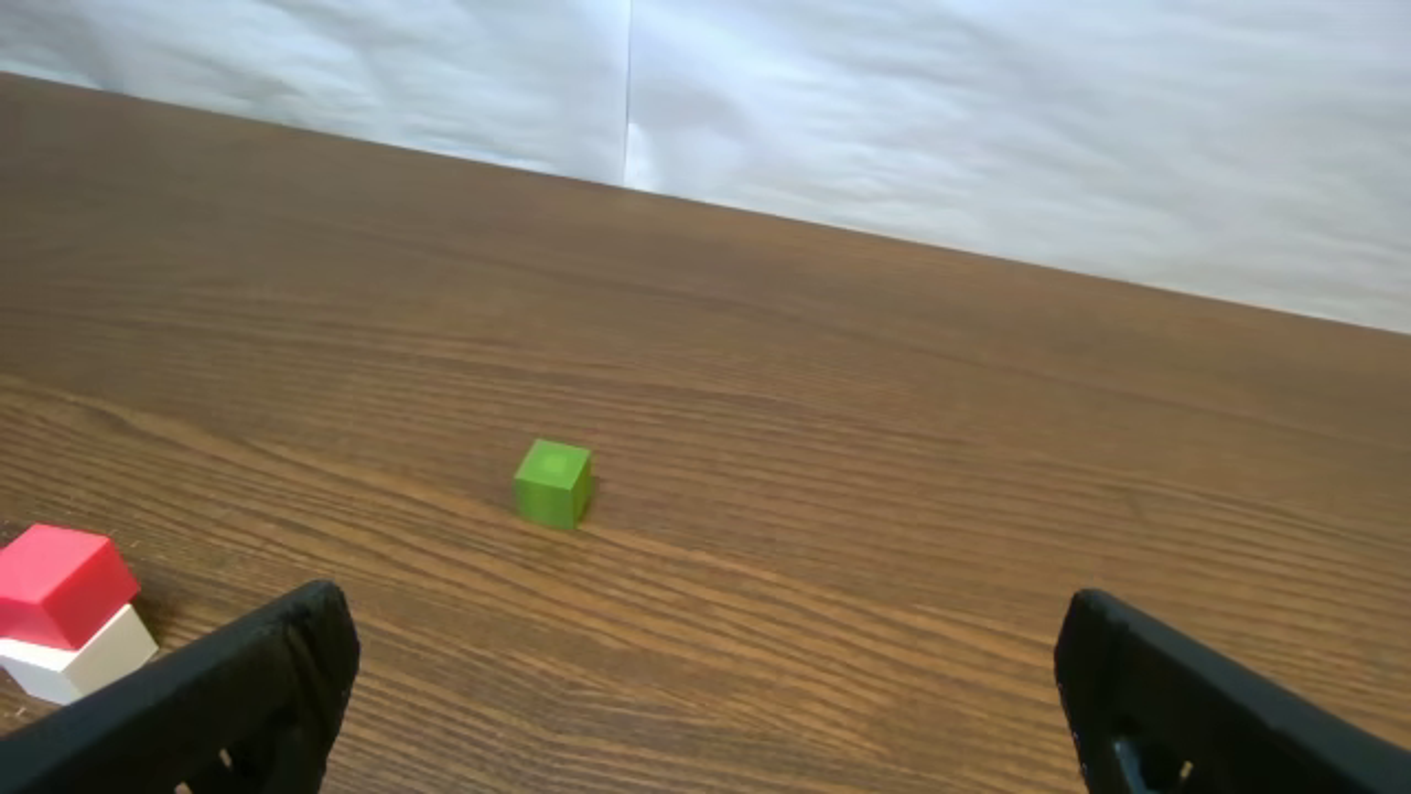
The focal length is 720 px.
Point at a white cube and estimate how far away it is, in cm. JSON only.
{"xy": [56, 673], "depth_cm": 22.4}
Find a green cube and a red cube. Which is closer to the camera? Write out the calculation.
Green cube: pixel (556, 470), depth ≈ 32.0 cm
Red cube: pixel (67, 576), depth ≈ 21.7 cm
Compare the depths: 21.7 < 32.0
Closer to the camera: red cube
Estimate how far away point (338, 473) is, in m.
0.338
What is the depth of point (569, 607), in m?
0.292
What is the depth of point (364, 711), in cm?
24.8
